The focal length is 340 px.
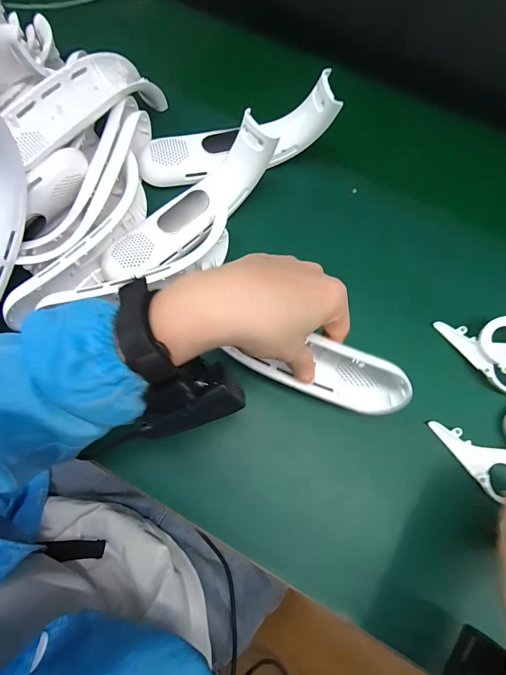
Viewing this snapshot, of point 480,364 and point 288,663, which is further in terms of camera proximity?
point 288,663

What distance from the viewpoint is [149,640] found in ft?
0.737

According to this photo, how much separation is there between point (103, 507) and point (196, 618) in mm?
157

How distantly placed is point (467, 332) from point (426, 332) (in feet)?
0.105

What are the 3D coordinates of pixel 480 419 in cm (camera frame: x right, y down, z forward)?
(19.7, 7.6, 31.7)

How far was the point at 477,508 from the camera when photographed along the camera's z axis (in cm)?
29.5

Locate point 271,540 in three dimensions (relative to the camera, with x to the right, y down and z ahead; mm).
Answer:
(13, 177, 276)

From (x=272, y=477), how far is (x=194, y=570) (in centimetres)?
18.1

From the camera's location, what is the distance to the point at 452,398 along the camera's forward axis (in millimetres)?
323

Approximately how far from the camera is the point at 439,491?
303 mm

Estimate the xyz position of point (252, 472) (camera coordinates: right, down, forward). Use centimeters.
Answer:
(-0.3, 12.5, 29.4)

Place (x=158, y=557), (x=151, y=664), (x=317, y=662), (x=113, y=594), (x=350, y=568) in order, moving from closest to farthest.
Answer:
(x=151, y=664)
(x=350, y=568)
(x=113, y=594)
(x=158, y=557)
(x=317, y=662)

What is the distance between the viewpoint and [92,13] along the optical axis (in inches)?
18.10

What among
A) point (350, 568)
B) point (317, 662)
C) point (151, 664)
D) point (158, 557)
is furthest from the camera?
point (317, 662)

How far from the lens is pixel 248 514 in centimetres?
28.1

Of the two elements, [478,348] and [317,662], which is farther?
[317,662]

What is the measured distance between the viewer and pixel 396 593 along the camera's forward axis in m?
0.271

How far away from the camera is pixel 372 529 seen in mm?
292

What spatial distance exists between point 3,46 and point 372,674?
31.92 inches

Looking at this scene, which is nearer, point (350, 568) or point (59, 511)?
point (350, 568)

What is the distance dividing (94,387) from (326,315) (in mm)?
152

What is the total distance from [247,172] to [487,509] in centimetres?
36.8

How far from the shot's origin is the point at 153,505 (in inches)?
16.56
